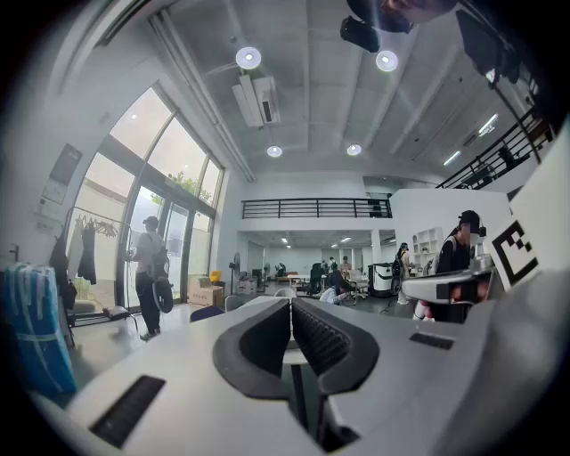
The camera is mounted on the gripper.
From where the picture was taken, the surface at (204,206) is about 11 ft away.
From where the picture was taken, the surface at (304,127) is about 14 ft away.
From where the picture was taken, the surface at (319,205) is about 16 ft away.
From where the picture was taken, the surface at (250,124) is about 11 ft away.
From where the picture was taken, the surface at (406,163) is about 16 ft away.
From where the picture was taken, the surface at (364,133) is about 14 ft away.
Along the camera's viewing axis, the surface at (361,215) is 16 ft out.
